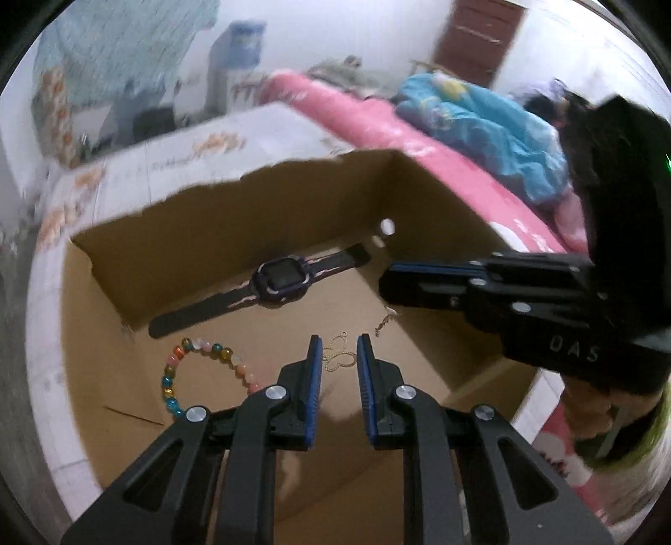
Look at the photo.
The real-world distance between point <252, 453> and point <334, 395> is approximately 14.8 cm.
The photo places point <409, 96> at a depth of 55.6 cm.
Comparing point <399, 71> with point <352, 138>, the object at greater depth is point <399, 71>.
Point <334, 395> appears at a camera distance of 19.4 cm.
